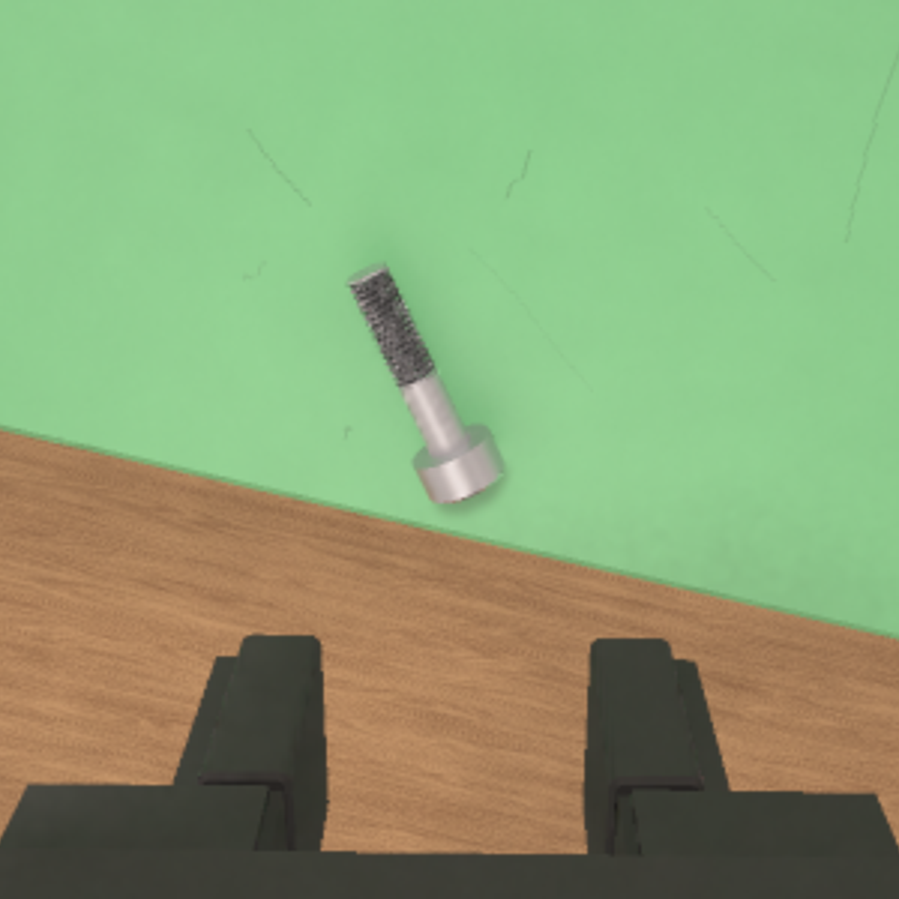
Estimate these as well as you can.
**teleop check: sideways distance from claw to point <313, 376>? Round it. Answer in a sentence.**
The lateral offset of point <313, 376> from the gripper fingertips is 1 inch left.

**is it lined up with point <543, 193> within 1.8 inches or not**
yes

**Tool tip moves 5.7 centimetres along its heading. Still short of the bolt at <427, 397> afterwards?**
yes

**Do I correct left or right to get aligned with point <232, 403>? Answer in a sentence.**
The side of the gripper that point <232, 403> is on is the left.

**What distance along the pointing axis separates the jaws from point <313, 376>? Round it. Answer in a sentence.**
The approach-axis offset between the TCP and point <313, 376> is 5 inches.

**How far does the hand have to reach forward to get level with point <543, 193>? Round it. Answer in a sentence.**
The remaining forward travel before the fingers are even with point <543, 193> is 5 inches.

